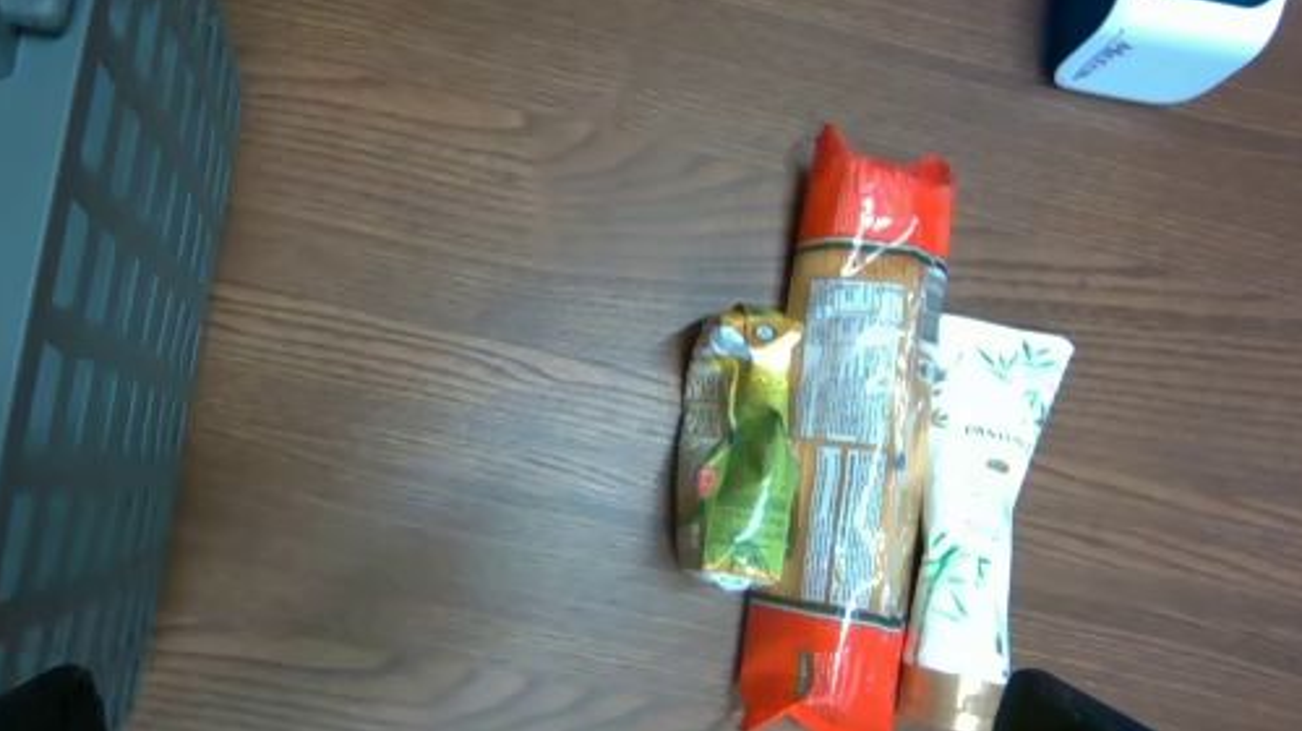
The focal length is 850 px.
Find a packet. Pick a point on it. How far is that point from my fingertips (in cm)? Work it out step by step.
Where the fingertips would meet: at (529, 715), depth ≈ 9.5 cm
Packet: at (737, 468), depth ≈ 38.8 cm
Ahead = object depth - fingertip depth = 38.8 - 9.5 = 29.3 cm
Right of the fingertips ≈ 9.2 cm
Down from the fingertips ≈ -0.9 cm
Distance = √(ahead² + right² + down²) = √(29.3² + 9.2² + (-0.9)²) = 30.7 cm
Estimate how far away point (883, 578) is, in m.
0.402
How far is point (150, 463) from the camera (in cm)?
33.7
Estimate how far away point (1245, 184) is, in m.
0.487
